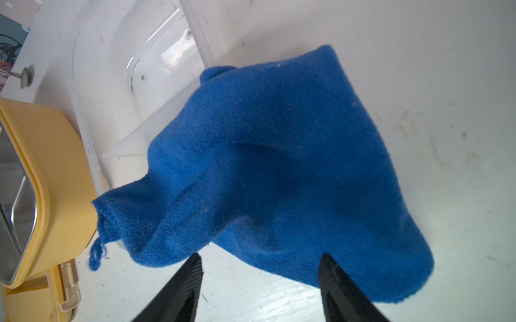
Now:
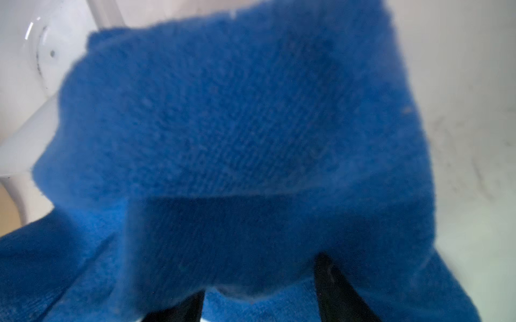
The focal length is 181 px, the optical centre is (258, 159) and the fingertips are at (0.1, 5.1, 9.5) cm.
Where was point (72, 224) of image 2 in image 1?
[160, 183]
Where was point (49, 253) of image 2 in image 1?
[148, 198]
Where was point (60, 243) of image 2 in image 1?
[153, 194]
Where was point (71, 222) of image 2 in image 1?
[159, 181]
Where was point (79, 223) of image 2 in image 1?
[165, 182]
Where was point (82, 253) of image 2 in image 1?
[167, 200]
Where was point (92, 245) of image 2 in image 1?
[175, 194]
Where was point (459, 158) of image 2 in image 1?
[420, 137]
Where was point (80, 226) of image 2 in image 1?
[165, 184]
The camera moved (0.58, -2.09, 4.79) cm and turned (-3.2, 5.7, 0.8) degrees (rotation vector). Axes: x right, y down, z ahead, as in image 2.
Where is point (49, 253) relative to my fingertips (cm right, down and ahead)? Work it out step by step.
Same point in image 1: (148, 198)
Lens distortion: small
Without the rotation = (148, 198) rotated by (3.2, -5.7, -0.8) degrees = (124, 192)
Shift in x = 124 - 49 = 75 px
Pixels from centre = 124 - 258 = -134 px
Depth = (focal length * move right - pixels from centre * move ahead) / shift = (181 * 0.58 - (-134) * 4.79) / 75 = (104.98 - (-641.86)) / 75 = 746.84 / 75 = 10.0 cm
Right of the camera: about -11.5 cm
Down from the camera: about 4.8 cm
Offset = (right, down, depth) - fingertips = (-11.5, 4.8, 10.0) - (0.1, 5.1, 9.5) = (-11.6, -0.3, 0.5) cm
Between the fingers? no
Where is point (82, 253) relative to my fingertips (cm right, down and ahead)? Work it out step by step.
Same point in image 1: (167, 200)
Lens distortion: small
Without the rotation = (167, 200) rotated by (3.2, -5.7, -0.8) degrees = (145, 193)
Shift in x = 145 - 82 = 63 px
Pixels from centre = 145 - 258 = -113 px
Depth = (focal length * move right - pixels from centre * move ahead) / shift = (181 * 0.58 - (-113) * 4.79) / 63 = (104.98 - (-541.27)) / 63 = 646.25 / 63 = 10.3 cm
Right of the camera: about -10.1 cm
Down from the camera: about 5.1 cm
Offset = (right, down, depth) - fingertips = (-10.1, 5.1, 10.3) - (0.1, 5.1, 9.5) = (-10.2, 0.0, 0.8) cm
Between the fingers? no
